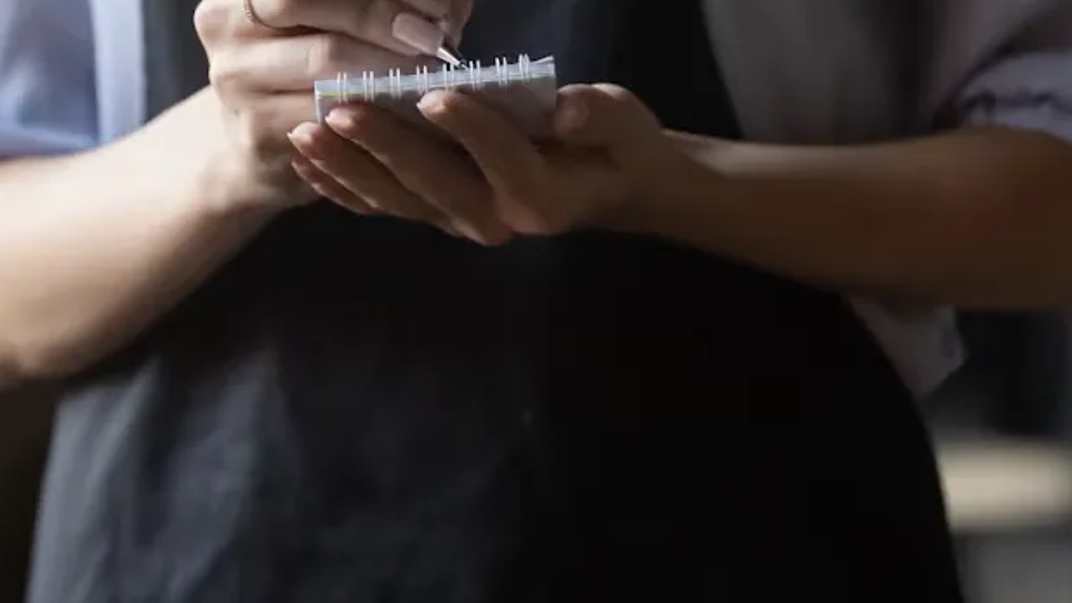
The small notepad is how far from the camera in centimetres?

roughly 125 cm

